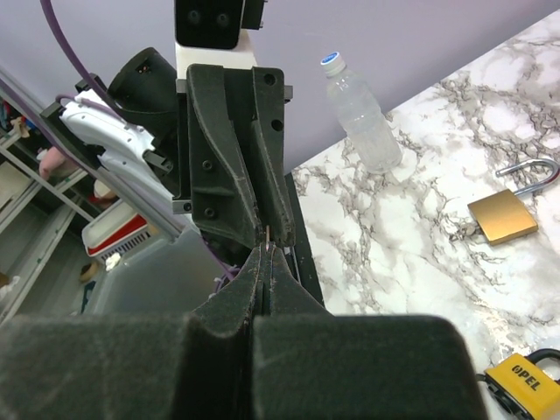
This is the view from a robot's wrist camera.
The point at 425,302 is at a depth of 39.3cm.
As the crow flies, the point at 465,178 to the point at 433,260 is 13.9cm.
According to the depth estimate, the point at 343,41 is 64.6cm from the camera.
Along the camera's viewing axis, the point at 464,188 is 47.0cm out.
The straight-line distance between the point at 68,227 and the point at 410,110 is 277.9cm.
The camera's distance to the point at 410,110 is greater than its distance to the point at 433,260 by 23.9cm.
